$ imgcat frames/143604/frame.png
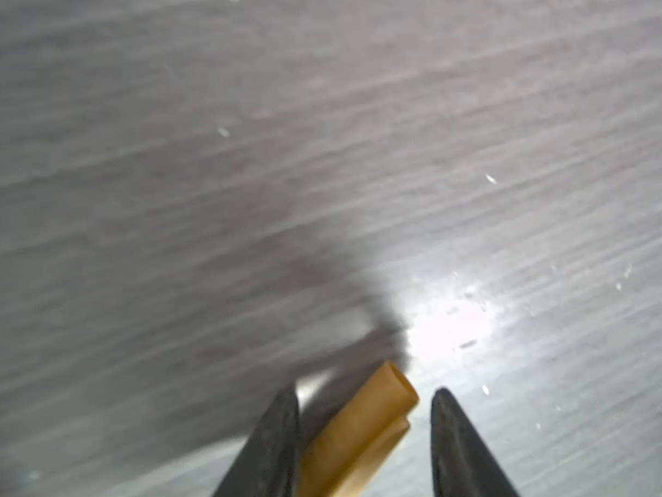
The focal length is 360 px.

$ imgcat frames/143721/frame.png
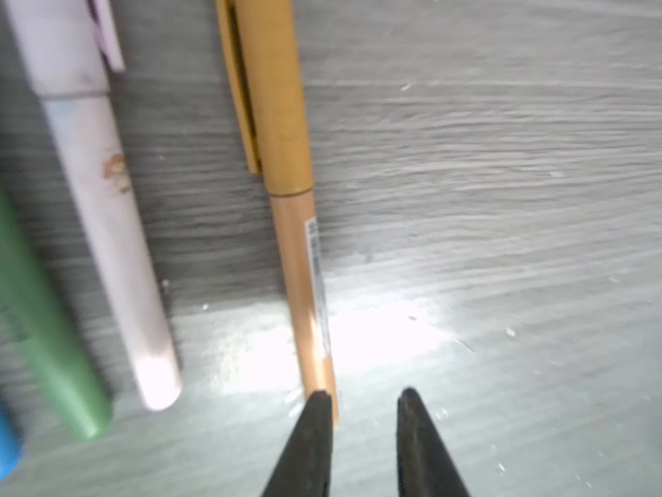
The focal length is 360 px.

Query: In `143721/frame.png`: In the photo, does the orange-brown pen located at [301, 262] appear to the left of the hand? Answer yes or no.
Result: Yes.
